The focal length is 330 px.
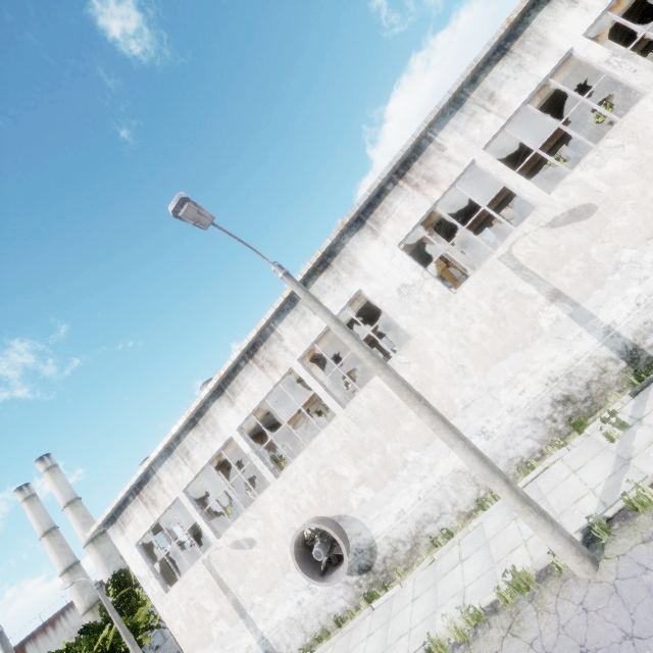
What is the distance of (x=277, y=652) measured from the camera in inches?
513

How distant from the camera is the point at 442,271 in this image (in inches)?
615

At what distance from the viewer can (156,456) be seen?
14.7m

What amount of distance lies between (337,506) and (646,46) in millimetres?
37804

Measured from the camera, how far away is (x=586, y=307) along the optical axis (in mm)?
9867

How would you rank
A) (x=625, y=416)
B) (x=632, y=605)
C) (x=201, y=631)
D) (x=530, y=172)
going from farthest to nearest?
(x=530, y=172)
(x=201, y=631)
(x=625, y=416)
(x=632, y=605)

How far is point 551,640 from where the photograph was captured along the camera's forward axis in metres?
5.62

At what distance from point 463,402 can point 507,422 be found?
1.42m

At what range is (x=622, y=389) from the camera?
376 inches

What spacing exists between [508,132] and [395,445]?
1123 centimetres

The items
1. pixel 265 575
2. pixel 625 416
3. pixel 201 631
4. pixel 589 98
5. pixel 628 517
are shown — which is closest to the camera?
pixel 628 517

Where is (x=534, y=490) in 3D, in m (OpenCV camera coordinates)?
(5.88, 4.64, 9.25)

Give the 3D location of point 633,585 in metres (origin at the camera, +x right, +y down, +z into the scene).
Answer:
(4.95, 4.17, 5.27)

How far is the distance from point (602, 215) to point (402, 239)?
5852mm

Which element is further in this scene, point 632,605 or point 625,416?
point 625,416

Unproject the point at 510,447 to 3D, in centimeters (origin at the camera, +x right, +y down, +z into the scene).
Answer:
(591, 388, 1047)

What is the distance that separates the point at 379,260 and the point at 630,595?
989 centimetres

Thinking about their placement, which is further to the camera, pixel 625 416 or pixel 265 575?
pixel 265 575

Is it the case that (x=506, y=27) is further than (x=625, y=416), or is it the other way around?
(x=506, y=27)

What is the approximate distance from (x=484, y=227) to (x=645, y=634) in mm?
27527

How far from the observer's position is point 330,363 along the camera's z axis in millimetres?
31281

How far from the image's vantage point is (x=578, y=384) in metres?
9.91

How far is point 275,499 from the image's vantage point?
13125 mm
